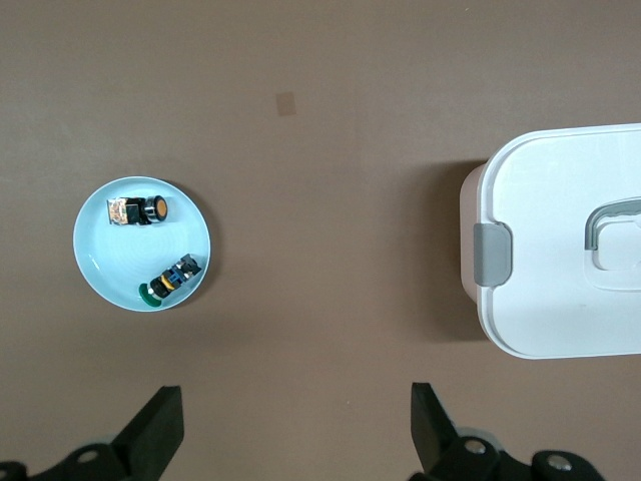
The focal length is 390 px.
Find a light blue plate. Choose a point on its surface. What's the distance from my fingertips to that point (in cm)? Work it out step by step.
Where the fingertips would meet: at (299, 391), depth ≈ 16.4 cm
Light blue plate: at (118, 258), depth ≈ 54.0 cm
Forward = object depth - fingertip depth = 54.0 - 16.4 = 37.6 cm
Right of the fingertips ≈ -27.6 cm
Down from the fingertips ≈ -4.4 cm
Distance = sqrt(forward^2 + right^2 + down^2) = sqrt(37.6^2 + (-27.6)^2 + (-4.4)^2) = 46.8 cm
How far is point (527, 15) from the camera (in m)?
0.503
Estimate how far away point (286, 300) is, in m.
0.555
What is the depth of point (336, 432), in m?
0.584
